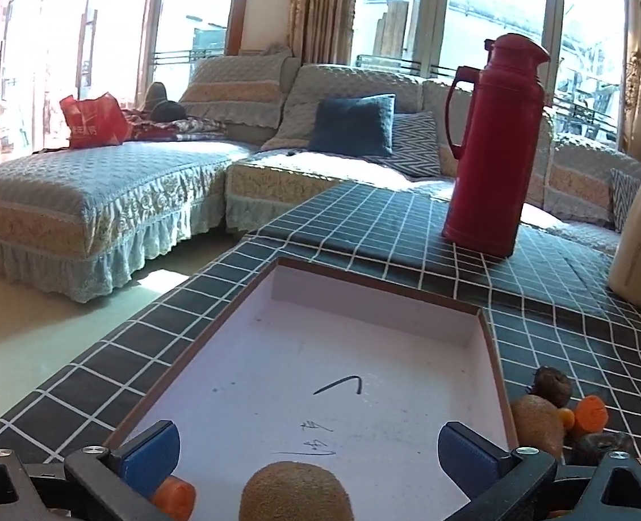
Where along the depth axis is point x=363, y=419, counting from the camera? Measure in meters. 0.277m.
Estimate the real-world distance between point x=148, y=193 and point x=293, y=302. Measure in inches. 42.8in.
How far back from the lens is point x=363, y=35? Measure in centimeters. 245.8cm.
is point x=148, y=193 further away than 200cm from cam No.
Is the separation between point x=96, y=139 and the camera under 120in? Yes.
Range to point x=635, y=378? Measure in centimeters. 39.3cm.
